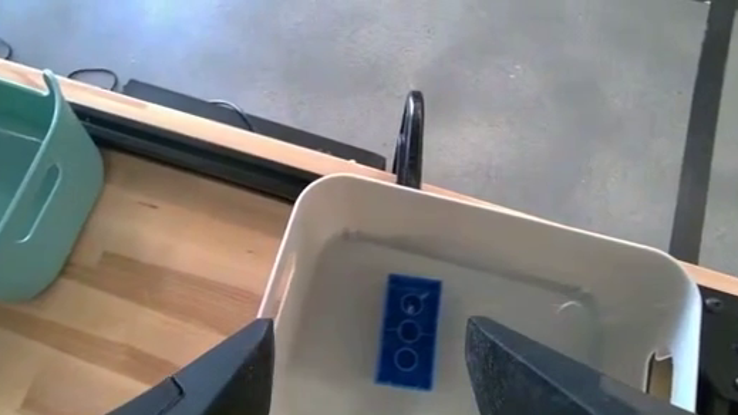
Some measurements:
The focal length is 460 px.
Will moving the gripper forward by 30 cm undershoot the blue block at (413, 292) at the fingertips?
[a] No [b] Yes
[a]
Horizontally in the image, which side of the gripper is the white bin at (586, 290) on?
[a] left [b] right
[b]
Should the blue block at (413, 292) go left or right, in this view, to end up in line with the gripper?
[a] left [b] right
[a]
